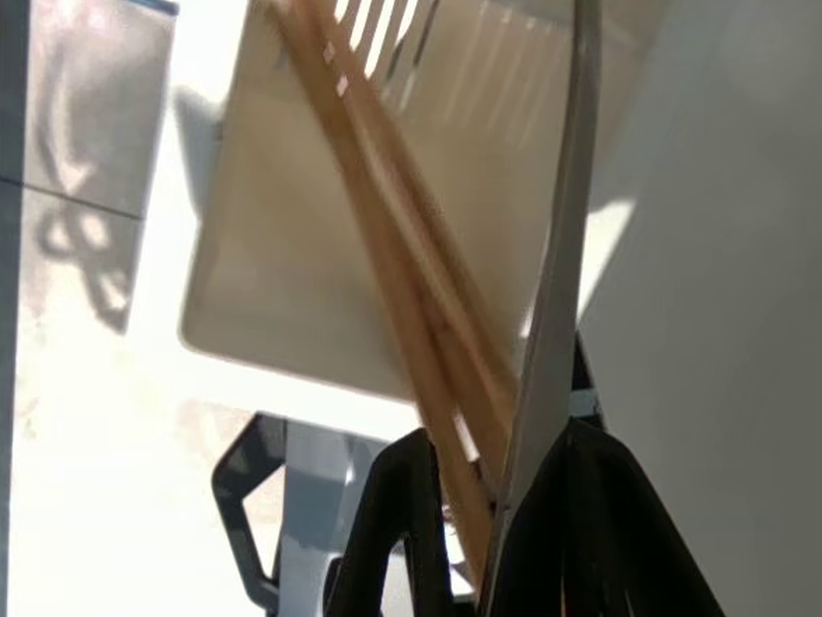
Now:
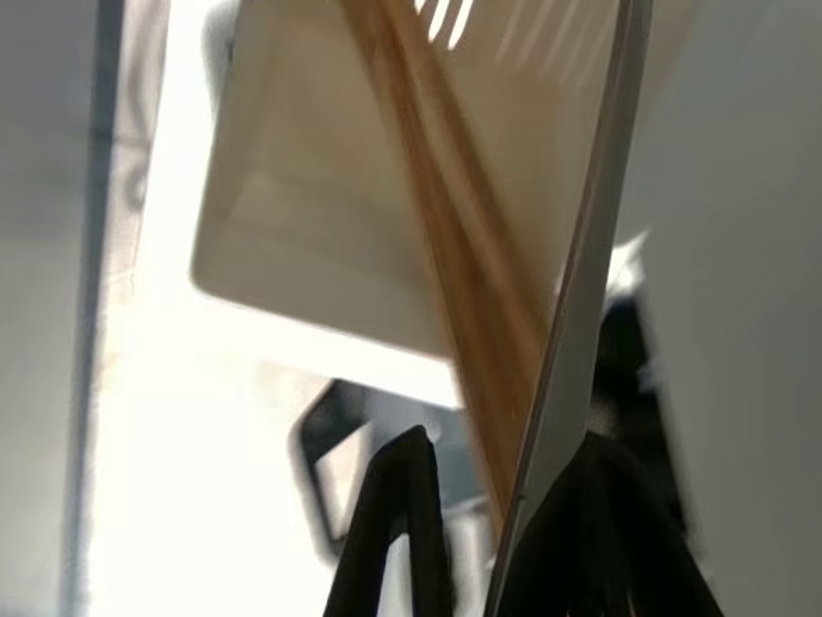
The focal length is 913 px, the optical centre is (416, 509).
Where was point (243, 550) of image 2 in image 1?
[174, 595]
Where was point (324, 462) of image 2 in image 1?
[249, 502]
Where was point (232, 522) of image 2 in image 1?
[161, 567]
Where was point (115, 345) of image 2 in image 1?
[34, 392]
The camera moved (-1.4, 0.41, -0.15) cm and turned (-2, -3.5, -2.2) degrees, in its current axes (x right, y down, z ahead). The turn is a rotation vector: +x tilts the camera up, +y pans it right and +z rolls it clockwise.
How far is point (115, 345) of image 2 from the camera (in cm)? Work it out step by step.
Same point in image 1: (34, 392)
Lens distortion: small
With the camera's turn undone = (34, 392) rotated by (2, 3.5, 2.2) degrees = (101, 349)
Disparity in x = 101 - 115 = -14 px
Pixels from centre = 101 - 416 = -315 px
Depth = (focal length · move right - pixels from centre · move ahead) / disparity = (913 · (-1.4) - (-315) · (-0.15)) / (-14) = (-1278.2 - 47.25) / (-14) = -1325.45 / (-14) = 94.7 cm
